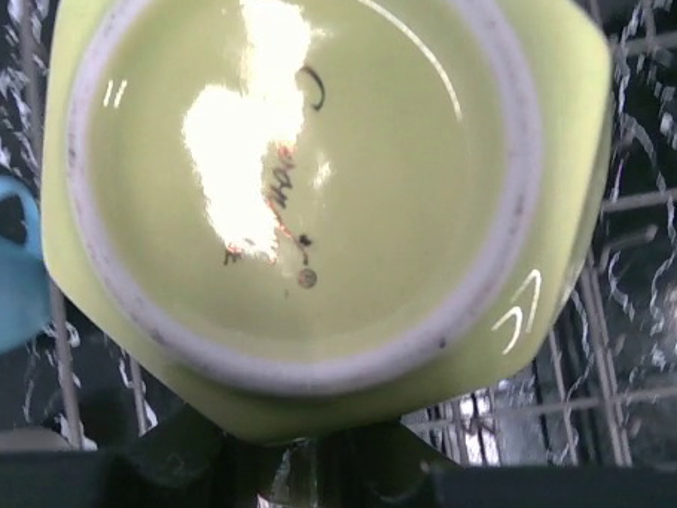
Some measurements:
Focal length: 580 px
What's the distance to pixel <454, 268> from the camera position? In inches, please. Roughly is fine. 3 inches
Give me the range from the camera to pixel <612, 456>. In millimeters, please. 360 millimeters
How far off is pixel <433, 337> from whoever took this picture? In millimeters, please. 72 millimeters
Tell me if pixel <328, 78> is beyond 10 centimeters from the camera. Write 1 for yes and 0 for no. 0
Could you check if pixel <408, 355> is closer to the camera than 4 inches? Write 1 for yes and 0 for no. 1
